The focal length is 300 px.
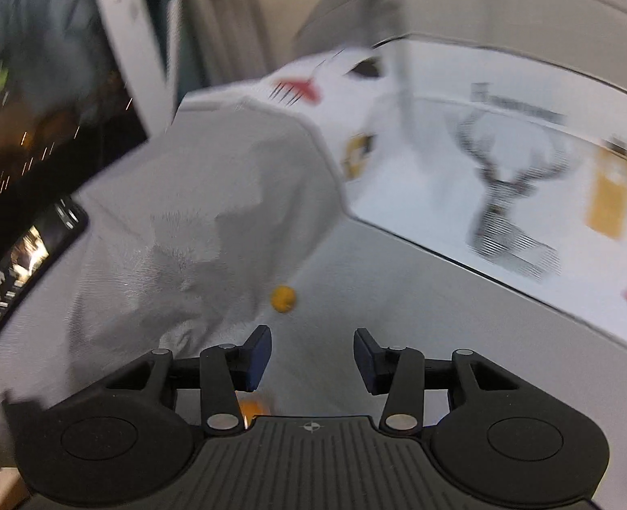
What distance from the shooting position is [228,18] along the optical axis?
23.32 inches

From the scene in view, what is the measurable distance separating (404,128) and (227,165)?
29.2 cm

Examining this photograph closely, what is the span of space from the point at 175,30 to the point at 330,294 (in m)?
0.591

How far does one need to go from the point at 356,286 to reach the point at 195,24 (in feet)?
2.112

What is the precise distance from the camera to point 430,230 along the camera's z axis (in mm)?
352

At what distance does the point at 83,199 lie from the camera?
0.212 m

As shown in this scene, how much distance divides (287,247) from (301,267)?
1.20 inches

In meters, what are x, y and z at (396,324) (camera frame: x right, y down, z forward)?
(0.080, 0.067, 0.279)

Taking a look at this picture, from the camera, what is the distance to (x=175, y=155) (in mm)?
247

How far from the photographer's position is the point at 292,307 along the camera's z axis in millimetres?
316

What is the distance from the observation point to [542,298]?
256mm

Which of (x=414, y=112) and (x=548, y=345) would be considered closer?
(x=548, y=345)

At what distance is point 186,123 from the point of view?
291mm

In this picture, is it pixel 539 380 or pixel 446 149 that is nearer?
pixel 539 380

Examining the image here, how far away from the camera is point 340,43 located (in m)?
0.493

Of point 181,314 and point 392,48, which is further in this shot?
point 392,48

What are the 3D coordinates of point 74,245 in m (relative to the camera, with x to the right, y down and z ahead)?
(-0.196, -0.009, 0.192)

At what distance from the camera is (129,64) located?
27.13 inches

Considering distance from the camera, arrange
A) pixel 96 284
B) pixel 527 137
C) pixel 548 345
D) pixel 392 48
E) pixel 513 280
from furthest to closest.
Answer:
pixel 392 48
pixel 527 137
pixel 513 280
pixel 548 345
pixel 96 284

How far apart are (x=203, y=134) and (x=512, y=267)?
14.26 inches

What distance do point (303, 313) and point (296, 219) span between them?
102mm

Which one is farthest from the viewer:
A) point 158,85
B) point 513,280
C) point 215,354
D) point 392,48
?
point 158,85

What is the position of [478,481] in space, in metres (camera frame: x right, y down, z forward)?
(0.028, 0.038, 0.035)
